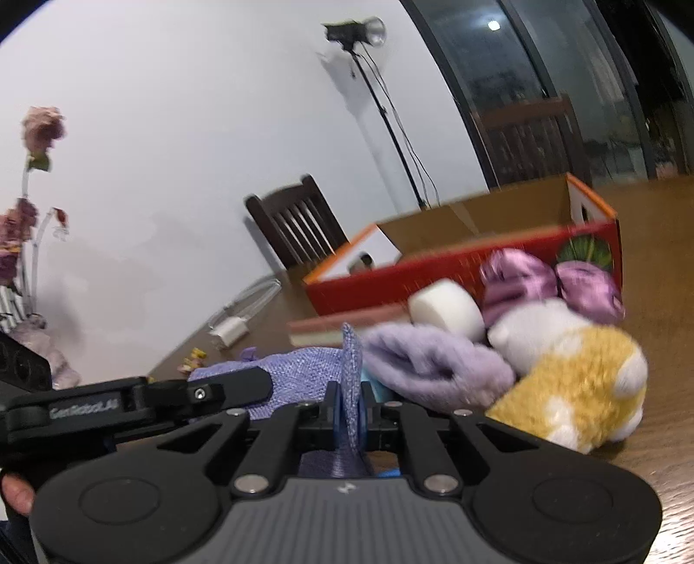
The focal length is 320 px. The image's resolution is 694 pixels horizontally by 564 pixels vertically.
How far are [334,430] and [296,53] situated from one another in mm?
1855

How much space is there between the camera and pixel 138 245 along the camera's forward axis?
609 mm

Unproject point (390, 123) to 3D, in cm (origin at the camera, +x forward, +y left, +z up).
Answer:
(150.6, -22.4, 101.6)

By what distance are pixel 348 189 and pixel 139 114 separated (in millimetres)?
1041

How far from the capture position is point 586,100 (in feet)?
3.891

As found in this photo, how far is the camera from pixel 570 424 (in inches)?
3.95

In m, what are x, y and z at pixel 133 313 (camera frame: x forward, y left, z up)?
(0.586, 0.464, 0.000)

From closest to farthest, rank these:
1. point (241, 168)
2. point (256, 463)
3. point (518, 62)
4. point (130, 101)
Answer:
point (256, 463) < point (130, 101) < point (241, 168) < point (518, 62)

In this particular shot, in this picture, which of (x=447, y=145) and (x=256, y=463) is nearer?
(x=256, y=463)

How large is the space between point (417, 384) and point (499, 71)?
203.1 centimetres

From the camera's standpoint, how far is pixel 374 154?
1.792 meters

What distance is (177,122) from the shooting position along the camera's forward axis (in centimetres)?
70.5

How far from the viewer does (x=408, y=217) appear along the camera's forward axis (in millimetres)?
474

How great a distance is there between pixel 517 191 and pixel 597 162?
5.985ft

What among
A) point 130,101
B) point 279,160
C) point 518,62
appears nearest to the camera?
point 130,101

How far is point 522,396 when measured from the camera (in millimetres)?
124

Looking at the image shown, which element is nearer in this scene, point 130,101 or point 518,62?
point 130,101

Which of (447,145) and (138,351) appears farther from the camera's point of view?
(447,145)

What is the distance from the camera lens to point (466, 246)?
1.462 feet

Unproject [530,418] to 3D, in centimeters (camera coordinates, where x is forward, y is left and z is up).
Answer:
(11.1, -7.4, -4.3)

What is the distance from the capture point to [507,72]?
130.7 cm

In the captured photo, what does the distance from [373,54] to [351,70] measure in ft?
0.624

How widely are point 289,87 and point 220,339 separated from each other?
1.269m
